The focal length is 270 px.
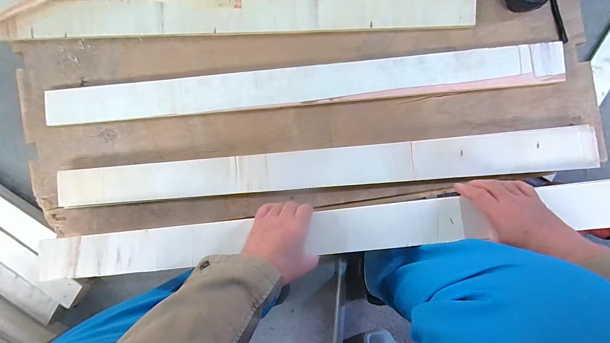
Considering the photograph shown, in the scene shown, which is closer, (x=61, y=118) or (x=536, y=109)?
(x=536, y=109)

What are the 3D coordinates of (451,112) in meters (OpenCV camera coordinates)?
(0.276, -0.111, 0.504)

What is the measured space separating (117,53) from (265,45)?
0.319 meters

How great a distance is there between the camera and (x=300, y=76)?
1.648ft

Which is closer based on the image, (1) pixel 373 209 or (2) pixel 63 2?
(1) pixel 373 209

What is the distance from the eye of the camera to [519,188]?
40.4 centimetres

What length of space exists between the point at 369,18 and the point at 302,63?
0.489ft

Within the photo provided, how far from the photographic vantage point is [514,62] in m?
0.477

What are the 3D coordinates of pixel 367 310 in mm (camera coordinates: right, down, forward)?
(163, 359, 692)

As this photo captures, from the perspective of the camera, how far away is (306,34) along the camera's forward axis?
1.713ft

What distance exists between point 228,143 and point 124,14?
0.336 metres

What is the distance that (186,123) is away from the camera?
54.7 centimetres

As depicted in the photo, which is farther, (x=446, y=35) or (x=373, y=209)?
(x=446, y=35)

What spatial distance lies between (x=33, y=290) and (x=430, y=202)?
1.013 meters

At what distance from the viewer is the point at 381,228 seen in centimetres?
43.9

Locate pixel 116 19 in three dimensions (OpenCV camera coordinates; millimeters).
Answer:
(-383, -309, 545)

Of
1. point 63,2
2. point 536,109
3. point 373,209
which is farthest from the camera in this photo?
point 63,2

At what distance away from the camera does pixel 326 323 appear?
27.85 inches

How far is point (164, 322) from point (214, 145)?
1.107 ft

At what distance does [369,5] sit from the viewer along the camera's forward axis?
49.7 centimetres

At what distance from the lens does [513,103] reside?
1.606 feet

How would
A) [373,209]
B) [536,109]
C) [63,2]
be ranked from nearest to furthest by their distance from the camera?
[373,209] → [536,109] → [63,2]

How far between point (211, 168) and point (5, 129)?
79.4 cm
